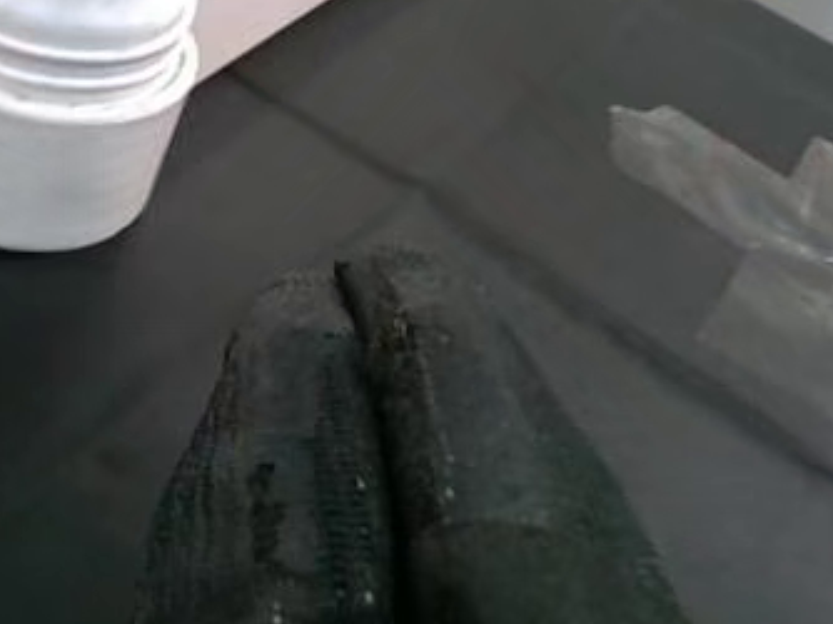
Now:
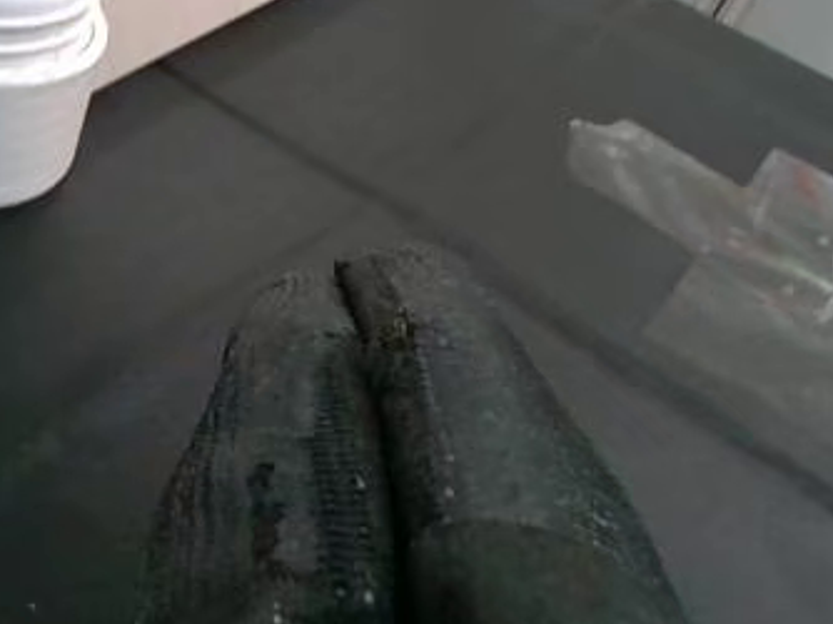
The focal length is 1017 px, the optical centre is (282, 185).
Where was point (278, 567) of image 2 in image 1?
on the gripper
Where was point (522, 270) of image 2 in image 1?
[575, 270]
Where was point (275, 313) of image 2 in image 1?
on the gripper
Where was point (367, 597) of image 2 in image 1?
on the gripper
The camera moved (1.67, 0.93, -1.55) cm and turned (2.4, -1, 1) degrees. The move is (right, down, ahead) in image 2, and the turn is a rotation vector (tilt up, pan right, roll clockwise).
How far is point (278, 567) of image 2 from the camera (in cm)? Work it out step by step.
Match in image 1: it moves with the camera, so can't triangulate
Estimated depth ~ 5.8 cm
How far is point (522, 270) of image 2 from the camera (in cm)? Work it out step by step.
Match in image 1: (575, 270)
Lens distortion: small
Without the rotation = (575, 270) rotated by (-2.4, 1, -1) degrees = (597, 308)
Disparity in x = 597 - 522 = 75 px
Pixels from centre = 597 - 282 = 315 px
Depth = (focal length * move right - pixels from centre * move ahead) / disparity = (1017 * 1.67 - 315 * (-1.55)) / 75 = (1698.39 - (-488.25)) / 75 = 2186.64 / 75 = 29.2 cm
